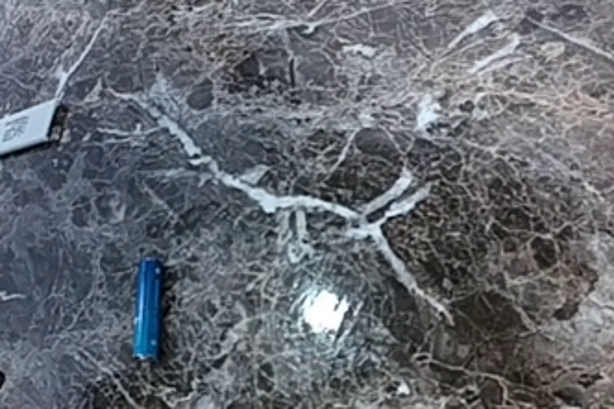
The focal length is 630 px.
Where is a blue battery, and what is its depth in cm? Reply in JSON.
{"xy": [148, 313], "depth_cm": 25.5}
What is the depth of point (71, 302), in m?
0.297
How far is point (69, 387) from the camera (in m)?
0.280
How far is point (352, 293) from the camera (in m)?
0.217
